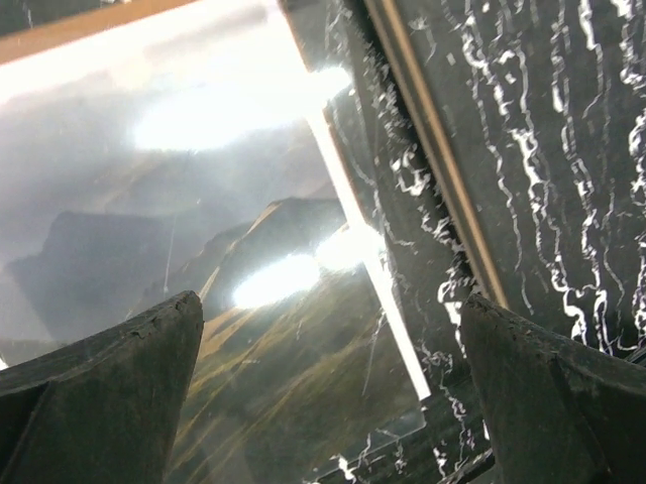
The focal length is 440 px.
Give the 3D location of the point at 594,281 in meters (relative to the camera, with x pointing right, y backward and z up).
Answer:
(0.315, -0.494, -0.046)

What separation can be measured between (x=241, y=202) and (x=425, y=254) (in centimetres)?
18.0

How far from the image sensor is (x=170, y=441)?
0.123 m

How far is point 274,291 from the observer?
1.196 feet

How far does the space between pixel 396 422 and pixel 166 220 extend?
0.966ft

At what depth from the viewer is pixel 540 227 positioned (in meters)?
0.454

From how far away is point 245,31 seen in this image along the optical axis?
32.4 centimetres

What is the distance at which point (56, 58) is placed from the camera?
0.289m

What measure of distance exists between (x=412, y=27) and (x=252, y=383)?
33.3 centimetres

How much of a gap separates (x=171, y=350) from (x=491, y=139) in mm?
380

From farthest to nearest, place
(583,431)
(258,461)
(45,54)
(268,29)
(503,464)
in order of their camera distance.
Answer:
(258,461) > (268,29) > (45,54) > (503,464) > (583,431)

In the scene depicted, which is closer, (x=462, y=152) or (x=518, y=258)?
(x=462, y=152)

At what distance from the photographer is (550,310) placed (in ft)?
1.568

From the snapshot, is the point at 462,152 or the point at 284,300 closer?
the point at 284,300

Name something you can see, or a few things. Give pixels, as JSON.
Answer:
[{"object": "clear plastic sheet", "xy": [391, 403]}]

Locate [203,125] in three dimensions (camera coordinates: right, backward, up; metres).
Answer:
(-0.088, -0.325, 0.086)

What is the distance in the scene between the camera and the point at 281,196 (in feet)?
1.159

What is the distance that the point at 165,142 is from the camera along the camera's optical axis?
1.044ft
